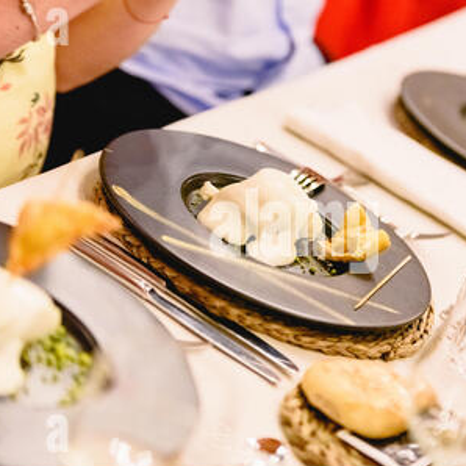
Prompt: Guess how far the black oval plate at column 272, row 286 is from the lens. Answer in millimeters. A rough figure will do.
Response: 1075

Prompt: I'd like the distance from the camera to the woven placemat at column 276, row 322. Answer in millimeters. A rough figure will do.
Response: 1072

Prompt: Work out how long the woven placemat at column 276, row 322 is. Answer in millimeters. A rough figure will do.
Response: 283

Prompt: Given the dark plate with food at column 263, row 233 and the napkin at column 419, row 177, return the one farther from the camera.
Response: napkin

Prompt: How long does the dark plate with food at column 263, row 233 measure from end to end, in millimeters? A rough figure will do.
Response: 300

